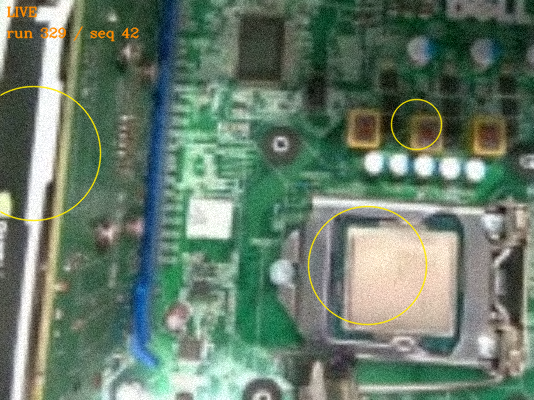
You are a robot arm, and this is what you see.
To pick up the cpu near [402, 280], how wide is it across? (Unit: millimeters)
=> 32 mm
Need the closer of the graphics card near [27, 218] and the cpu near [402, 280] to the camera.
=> the graphics card
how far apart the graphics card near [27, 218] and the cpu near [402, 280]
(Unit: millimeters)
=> 106 mm
